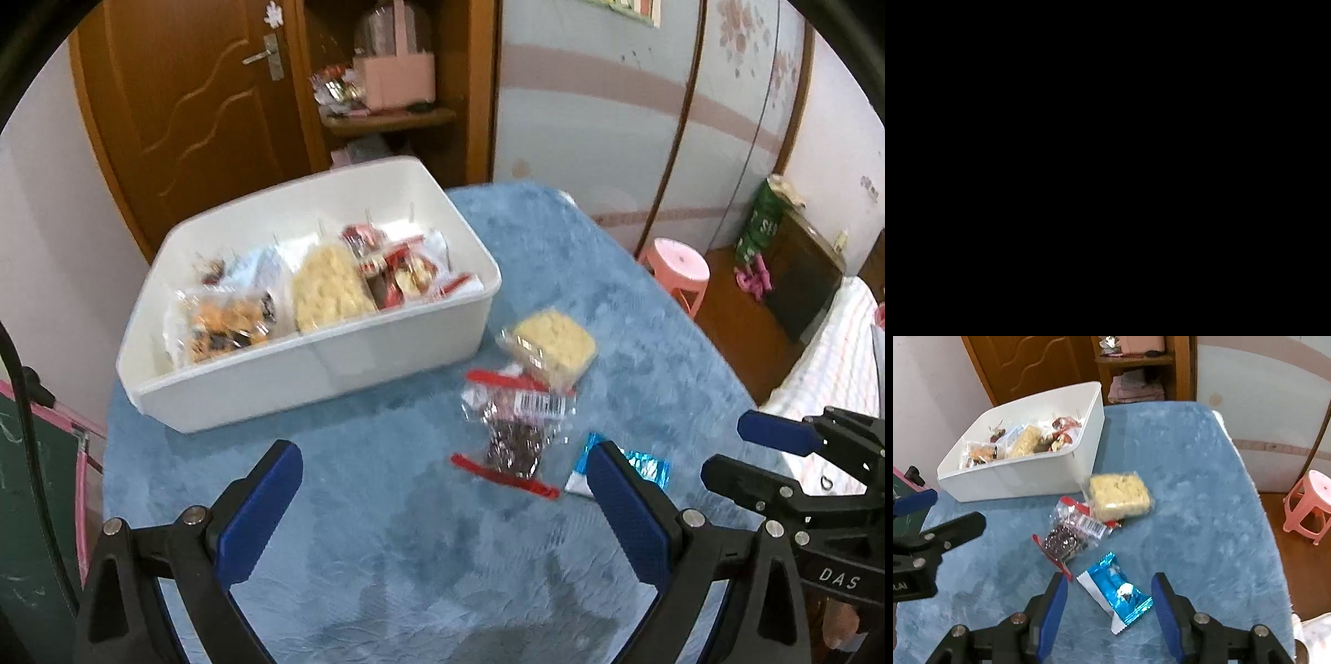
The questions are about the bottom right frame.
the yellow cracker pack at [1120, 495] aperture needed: 75 millimeters
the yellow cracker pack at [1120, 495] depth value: 245 millimeters
